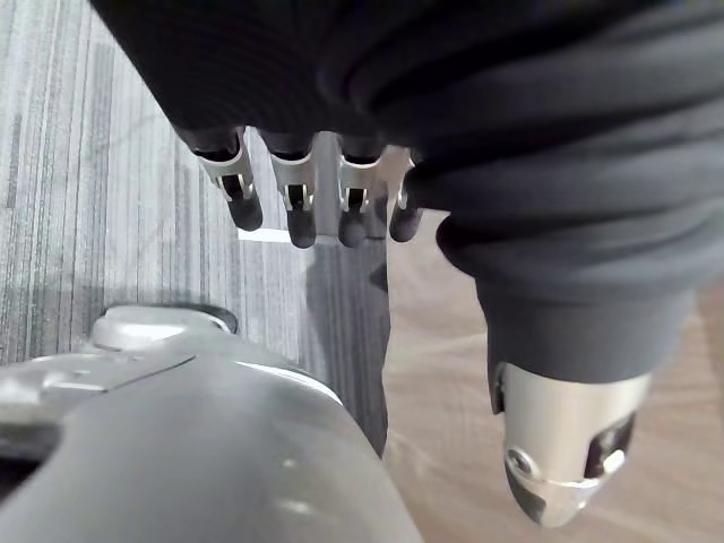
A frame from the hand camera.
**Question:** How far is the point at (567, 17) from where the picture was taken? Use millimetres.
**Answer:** 40 millimetres

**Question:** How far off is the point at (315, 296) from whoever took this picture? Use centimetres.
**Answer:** 63.0 centimetres

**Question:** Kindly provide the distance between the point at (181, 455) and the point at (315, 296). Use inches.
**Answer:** 20.3 inches

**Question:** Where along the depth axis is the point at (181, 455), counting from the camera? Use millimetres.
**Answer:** 115 millimetres

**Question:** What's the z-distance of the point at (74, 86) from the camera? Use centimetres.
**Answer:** 53.9 centimetres

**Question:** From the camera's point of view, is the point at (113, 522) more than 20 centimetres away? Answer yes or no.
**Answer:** No

